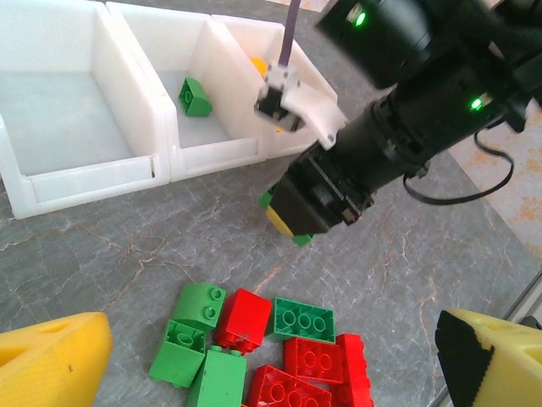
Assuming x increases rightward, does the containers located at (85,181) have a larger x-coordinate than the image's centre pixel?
No
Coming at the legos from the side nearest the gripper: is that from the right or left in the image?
Left
